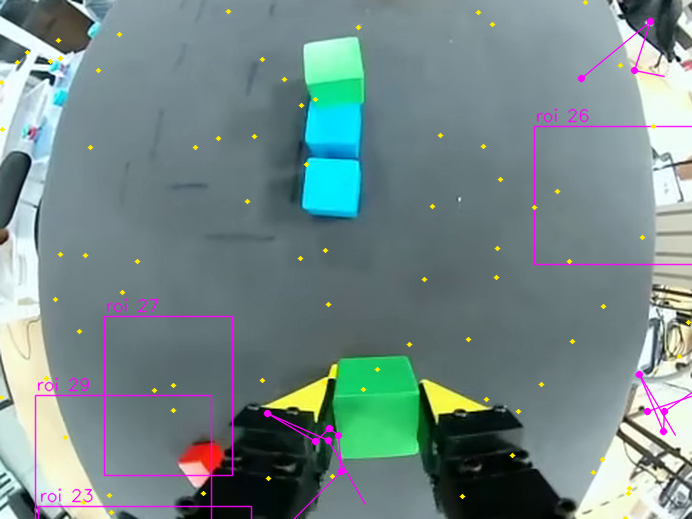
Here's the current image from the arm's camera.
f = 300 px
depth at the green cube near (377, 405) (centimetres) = 9.5
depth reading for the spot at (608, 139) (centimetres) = 17.7
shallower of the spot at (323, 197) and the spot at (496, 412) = spot at (496, 412)
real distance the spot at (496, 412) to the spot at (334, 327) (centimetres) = 13.5
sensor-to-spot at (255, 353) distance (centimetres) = 20.2
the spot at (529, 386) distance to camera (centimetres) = 18.9
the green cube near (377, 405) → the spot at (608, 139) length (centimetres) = 28.5
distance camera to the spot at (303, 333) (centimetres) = 19.9
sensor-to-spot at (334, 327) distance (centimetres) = 19.8
